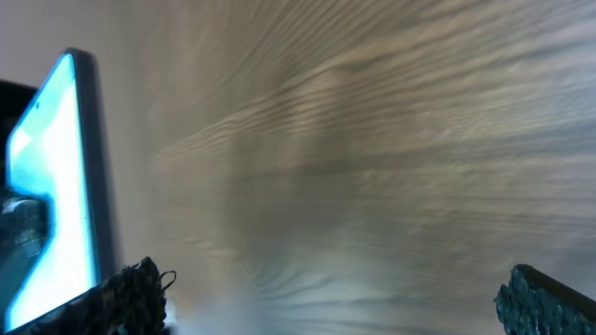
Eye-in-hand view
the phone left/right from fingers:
10.6 cm to the left
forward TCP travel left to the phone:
4.5 cm
